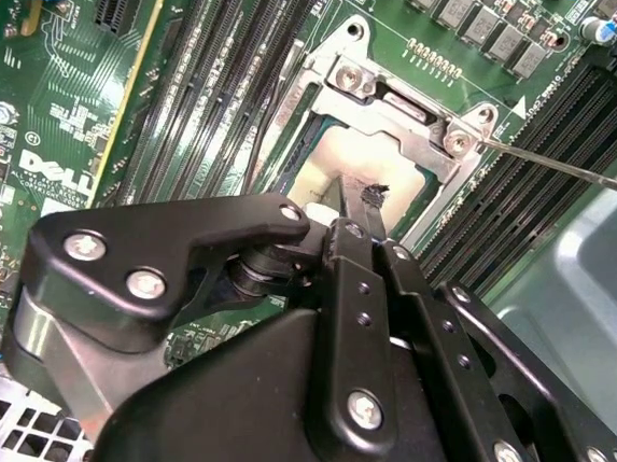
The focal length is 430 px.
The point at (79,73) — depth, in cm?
14.4
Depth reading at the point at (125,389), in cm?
6.4
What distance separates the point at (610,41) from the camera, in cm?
13.3
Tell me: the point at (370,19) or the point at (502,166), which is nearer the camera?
point at (370,19)
